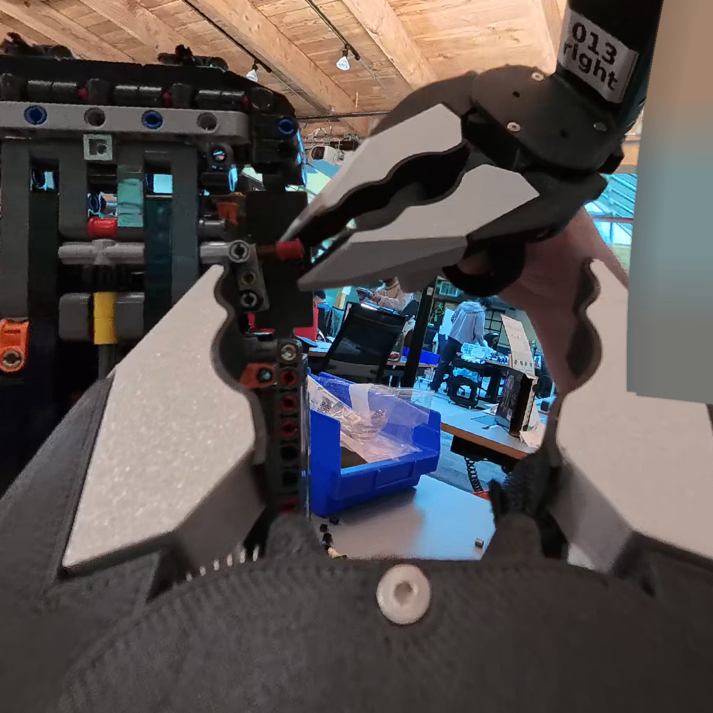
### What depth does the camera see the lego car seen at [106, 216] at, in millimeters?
150 millimeters.

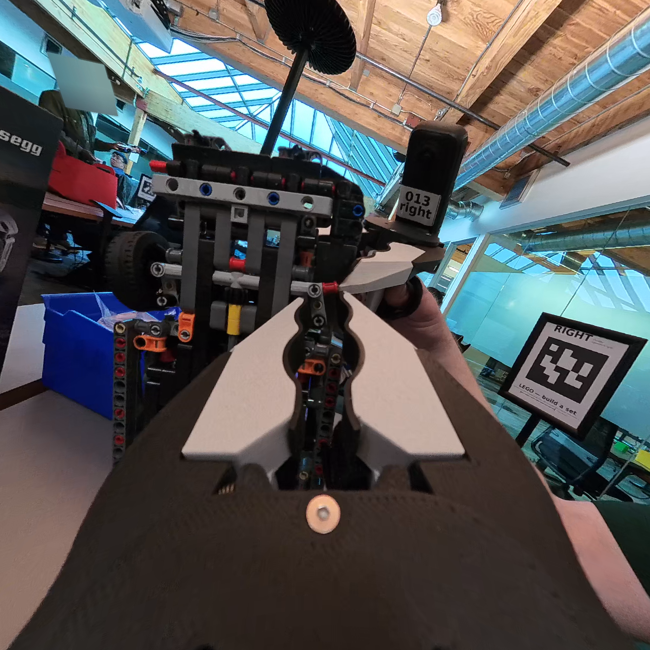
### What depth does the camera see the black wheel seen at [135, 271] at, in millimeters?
133 millimeters.

